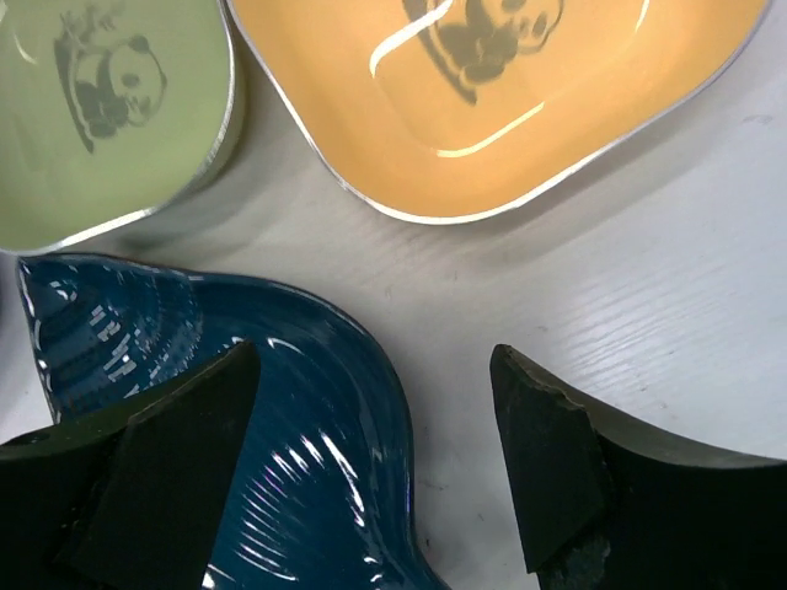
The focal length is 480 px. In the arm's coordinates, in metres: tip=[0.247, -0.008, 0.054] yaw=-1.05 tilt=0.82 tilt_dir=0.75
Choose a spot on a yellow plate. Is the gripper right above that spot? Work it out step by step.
Yellow plate: at (449, 110)
Where the gripper would land: (402, 334)
Error right in the image ≈ 0.017 m
Error up in the image ≈ 0.084 m
Image right, in the arm's axes = (cos(yaw), sin(yaw)) = (cos(-1.05), sin(-1.05)) = (0.498, -0.867)
Image up, in the arm's axes = (-sin(yaw), cos(yaw)) = (0.867, 0.498)
Move = error right × image right + error up × image up = 0.017 × (0.498, -0.867) + 0.084 × (0.867, 0.498) = (0.081, 0.027) m
New position = tip + move = (0.247, -0.008) + (0.081, 0.027) = (0.328, 0.019) m
Distance to move = √(0.081² + 0.027²) = 0.085 m
Lined up (within 0.02 m)? 0.085 ≥ 0.02, so no
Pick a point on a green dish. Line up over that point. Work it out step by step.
Green dish: at (121, 92)
Where the gripper would land: (402, 334)
Error right in the image ≈ -0.122 m
Error up in the image ≈ 0.099 m
Image right, in the arm's axes = (cos(yaw), sin(yaw)) = (cos(-1.05), sin(-1.05)) = (0.498, -0.867)
Image up, in the arm's axes = (-sin(yaw), cos(yaw)) = (0.867, 0.498)
Move = error right × image right + error up × image up = -0.122 × (0.498, -0.867) + 0.099 × (0.867, 0.498) = (0.025, 0.155) m
New position = tip + move = (0.247, -0.008) + (0.025, 0.155) = (0.272, 0.147) m
Distance to move = √(0.025² + 0.155²) = 0.157 m
Lined up before moving (within 0.02 m)? 0.157 ≥ 0.02, so no
